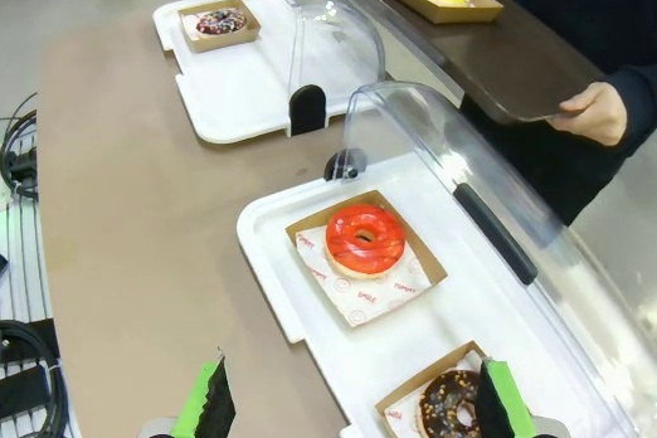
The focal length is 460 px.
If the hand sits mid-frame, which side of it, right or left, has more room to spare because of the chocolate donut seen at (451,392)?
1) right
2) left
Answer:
2)
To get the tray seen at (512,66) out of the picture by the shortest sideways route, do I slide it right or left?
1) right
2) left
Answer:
1)
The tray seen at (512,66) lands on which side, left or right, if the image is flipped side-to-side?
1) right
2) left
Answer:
2)
